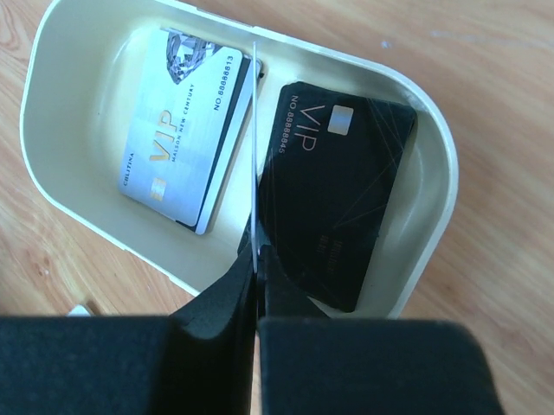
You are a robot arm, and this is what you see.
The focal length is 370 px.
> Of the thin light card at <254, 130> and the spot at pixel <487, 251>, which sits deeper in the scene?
The thin light card at <254, 130>, I'd say.
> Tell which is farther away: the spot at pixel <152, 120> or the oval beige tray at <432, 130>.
I'd go with the spot at pixel <152, 120>.
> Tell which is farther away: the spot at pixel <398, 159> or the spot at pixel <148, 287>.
The spot at pixel <148, 287> is more distant.
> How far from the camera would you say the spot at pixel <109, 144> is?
Looks like 21.0 cm.
